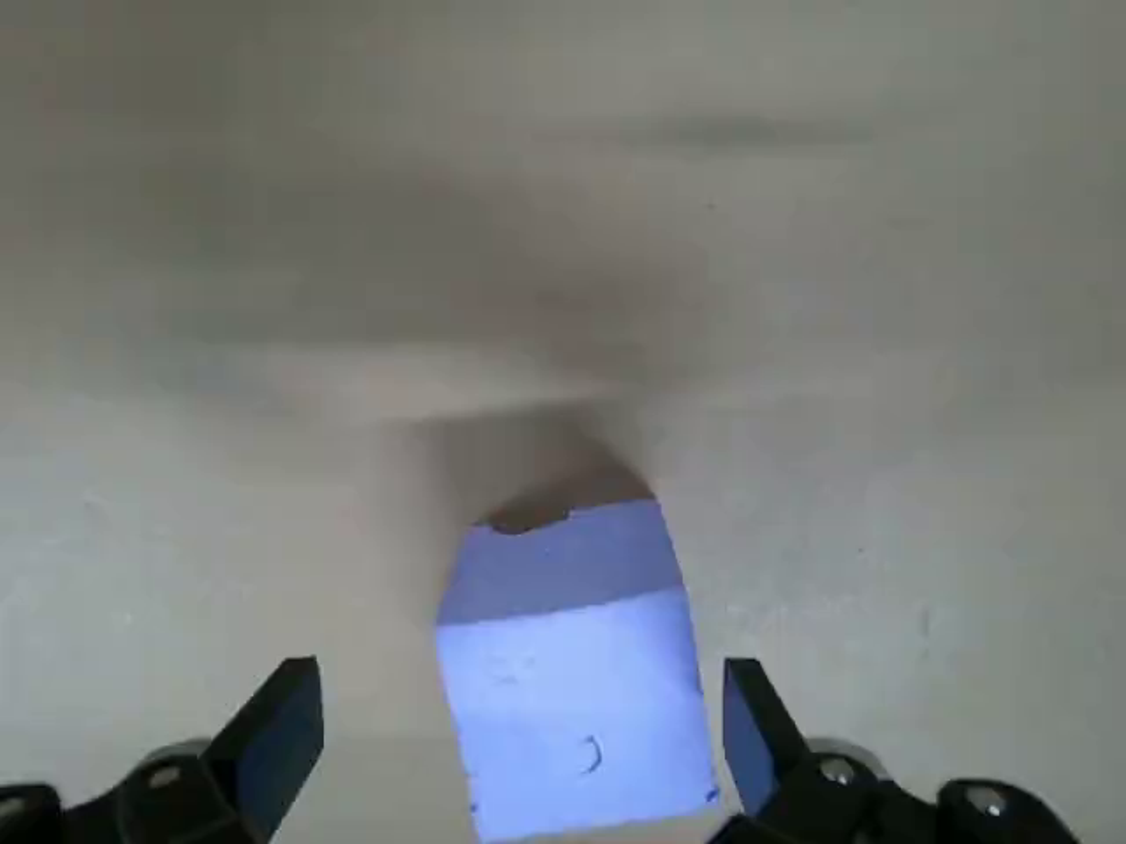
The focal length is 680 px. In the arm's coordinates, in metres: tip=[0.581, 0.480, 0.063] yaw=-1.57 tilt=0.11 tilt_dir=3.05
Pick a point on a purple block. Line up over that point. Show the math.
Purple block: pixel (572, 676)
Spot straight below the gripper: (528, 663)
Error right in the image ≈ 0.010 m
Error up in the image ≈ 0.004 m
Image right, in the arm's axes = (cos(yaw), sin(yaw)) = (cos(-1.57), sin(-1.57)) = (0.001, -1.000)
Image up, in the arm's axes = (-sin(yaw), cos(yaw)) = (1.000, 0.001)
Move = error right · image right + error up · image up = 0.010 · (0.001, -1.000) + 0.004 · (1.000, 0.001) = (0.004, -0.010) m
New position = tip + move = (0.581, 0.480) + (0.004, -0.010) = (0.585, 0.470) m
Distance to move = √(0.004² + (-0.010)²) = 0.011 m
Lined up to begin with (within 0.02 m)? 0.011 < 0.02, so yes
